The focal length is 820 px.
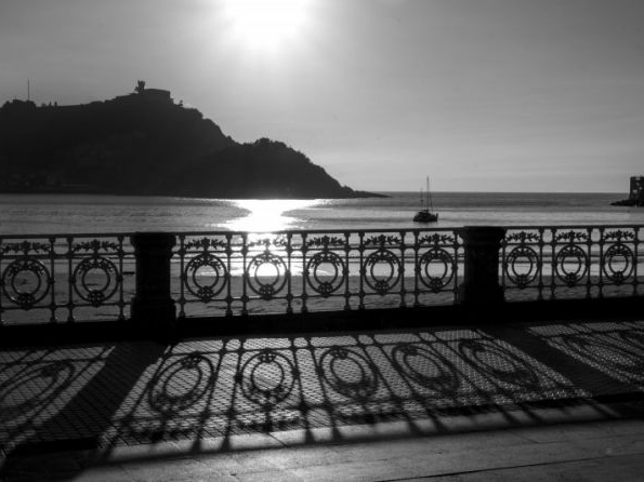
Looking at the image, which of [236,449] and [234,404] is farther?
[234,404]

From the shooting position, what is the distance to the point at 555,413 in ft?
24.0

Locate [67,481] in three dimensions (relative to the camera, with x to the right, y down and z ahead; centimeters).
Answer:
(-173, 164, 553)

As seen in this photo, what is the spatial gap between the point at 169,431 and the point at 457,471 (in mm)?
2369

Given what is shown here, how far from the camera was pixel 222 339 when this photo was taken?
10.8 m

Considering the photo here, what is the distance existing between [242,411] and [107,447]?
1402 millimetres

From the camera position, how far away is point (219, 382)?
8324 mm

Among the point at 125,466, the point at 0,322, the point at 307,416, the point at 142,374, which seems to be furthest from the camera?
the point at 0,322

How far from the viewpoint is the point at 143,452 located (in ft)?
20.2

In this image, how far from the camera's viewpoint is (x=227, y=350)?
32.9 feet

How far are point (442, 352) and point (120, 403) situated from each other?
411 cm

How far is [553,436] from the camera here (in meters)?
6.69

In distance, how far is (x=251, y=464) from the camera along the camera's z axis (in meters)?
5.96

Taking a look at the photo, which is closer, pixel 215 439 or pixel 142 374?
pixel 215 439

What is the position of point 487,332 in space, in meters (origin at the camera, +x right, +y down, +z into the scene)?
(2.33, 1.29, 11.50)

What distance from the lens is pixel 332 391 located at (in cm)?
797

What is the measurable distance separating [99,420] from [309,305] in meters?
9.74

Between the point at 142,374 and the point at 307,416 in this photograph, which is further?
the point at 142,374

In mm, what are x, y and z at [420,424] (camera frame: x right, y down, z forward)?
(841, 1568, 6979)

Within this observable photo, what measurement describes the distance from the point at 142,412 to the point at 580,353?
5428 millimetres

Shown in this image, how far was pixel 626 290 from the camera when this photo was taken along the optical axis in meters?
18.6

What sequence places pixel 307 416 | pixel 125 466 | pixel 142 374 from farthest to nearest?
pixel 142 374
pixel 307 416
pixel 125 466

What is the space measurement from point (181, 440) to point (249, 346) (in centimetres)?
386
